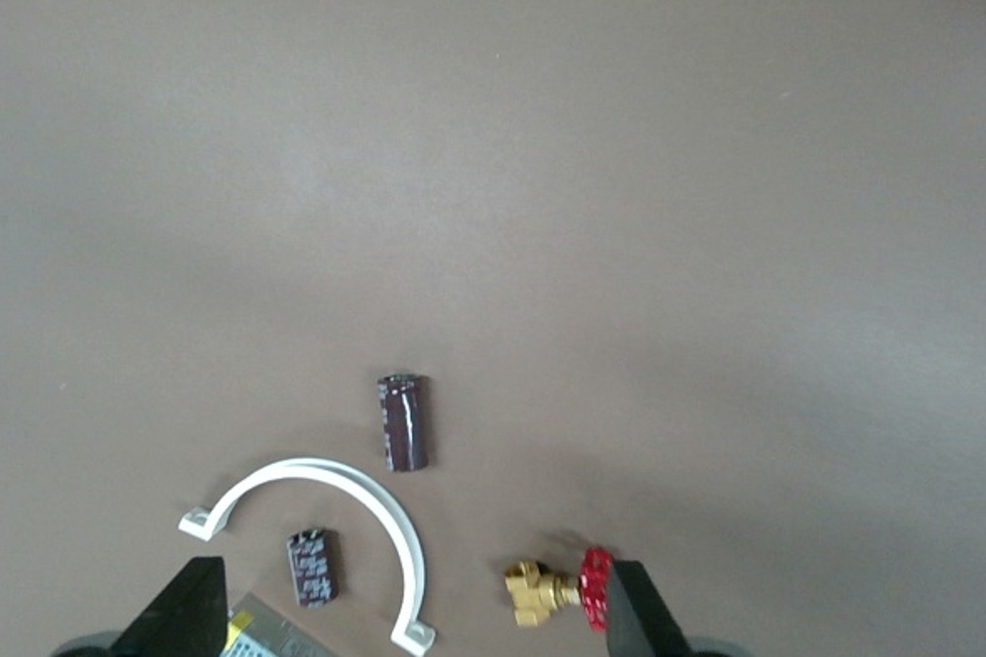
Input: How far does the smaller dark capacitor at (x=309, y=552) sit from the gripper fingertips (inches)? Roughly is fine. Digits only.
Output: 12
Input: What forward advance puts the fingertips level with the dark brown capacitor at (x=397, y=389) (inches)? Roughly is fine. Digits only.
Output: 10
Input: How far left or right should I steer the arm to line up with the dark brown capacitor at (x=397, y=389) (inches)? Roughly is fine.
Output: left: 1
Input: image from the wrist: is it up or down to get on the dark brown capacitor at (x=397, y=389)
Output: up
